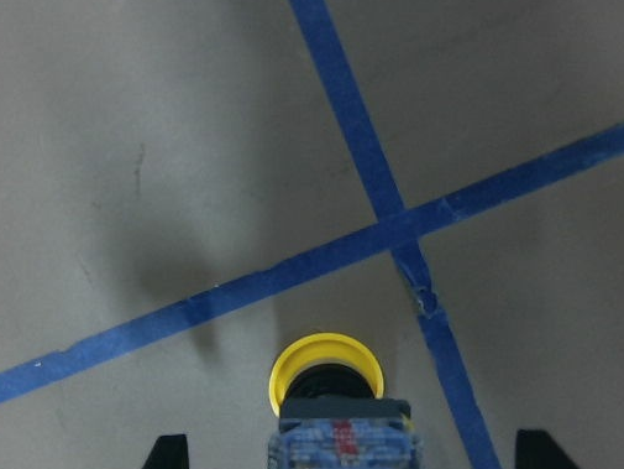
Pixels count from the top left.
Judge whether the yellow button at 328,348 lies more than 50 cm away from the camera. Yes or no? No.
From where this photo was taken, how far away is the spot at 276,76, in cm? 18.1
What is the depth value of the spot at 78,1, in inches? 6.9
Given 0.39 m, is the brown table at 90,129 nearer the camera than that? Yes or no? Yes.
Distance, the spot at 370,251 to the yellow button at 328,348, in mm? 36
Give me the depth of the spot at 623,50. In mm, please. 186
